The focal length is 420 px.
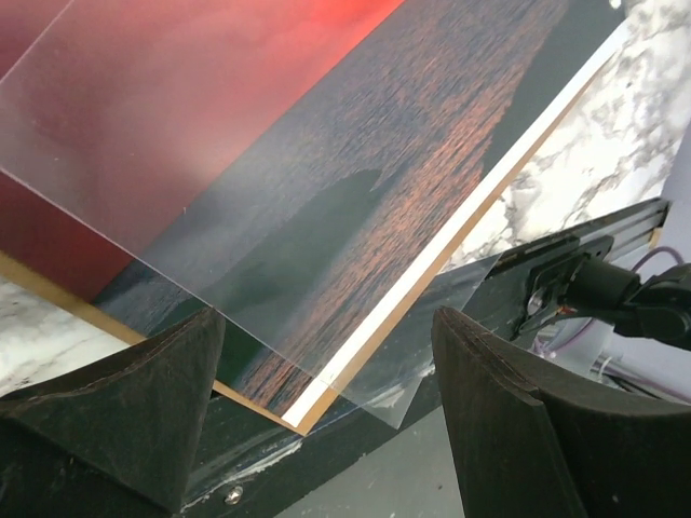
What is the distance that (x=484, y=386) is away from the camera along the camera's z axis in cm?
9.4

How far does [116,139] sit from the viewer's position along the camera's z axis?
0.465ft

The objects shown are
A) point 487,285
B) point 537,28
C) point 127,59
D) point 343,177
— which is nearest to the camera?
point 127,59

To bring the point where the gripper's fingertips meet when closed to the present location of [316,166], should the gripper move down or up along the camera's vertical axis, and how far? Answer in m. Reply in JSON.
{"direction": "up", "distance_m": 0.065}

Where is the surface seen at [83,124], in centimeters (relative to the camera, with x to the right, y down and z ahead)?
(-8.5, -4.5, 13.4)

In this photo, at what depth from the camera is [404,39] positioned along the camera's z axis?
8.01 inches

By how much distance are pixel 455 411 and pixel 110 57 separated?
0.150m

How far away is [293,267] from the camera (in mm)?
214

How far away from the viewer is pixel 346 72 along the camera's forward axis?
19.0 cm

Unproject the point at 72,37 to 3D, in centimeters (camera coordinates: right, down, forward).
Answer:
(-8.2, -6.7, 12.4)

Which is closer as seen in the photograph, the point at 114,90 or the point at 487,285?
the point at 114,90

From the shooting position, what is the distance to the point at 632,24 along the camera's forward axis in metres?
0.358

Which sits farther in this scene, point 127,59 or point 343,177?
point 343,177

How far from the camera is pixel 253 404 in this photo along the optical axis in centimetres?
23.2

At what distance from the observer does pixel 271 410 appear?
9.51 inches

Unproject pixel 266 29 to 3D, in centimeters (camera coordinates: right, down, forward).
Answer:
(-3.1, -8.9, 16.0)

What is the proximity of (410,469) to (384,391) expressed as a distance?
14.1 centimetres

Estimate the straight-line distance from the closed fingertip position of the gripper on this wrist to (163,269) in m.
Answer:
0.073

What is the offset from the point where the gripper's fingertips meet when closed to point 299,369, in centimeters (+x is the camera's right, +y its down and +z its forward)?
(-2.2, 4.2, 9.7)

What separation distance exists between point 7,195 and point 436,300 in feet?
0.862

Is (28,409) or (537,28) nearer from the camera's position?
(28,409)

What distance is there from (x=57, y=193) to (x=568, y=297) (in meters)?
0.480

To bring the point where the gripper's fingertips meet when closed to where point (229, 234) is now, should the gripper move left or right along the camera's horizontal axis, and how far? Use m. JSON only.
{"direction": "left", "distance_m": 0.045}

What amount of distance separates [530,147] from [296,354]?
0.230 metres

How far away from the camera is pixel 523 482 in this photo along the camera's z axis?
75 millimetres

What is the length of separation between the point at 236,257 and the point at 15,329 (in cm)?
8.4

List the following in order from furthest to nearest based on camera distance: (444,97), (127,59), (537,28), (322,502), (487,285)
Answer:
(487,285)
(322,502)
(537,28)
(444,97)
(127,59)
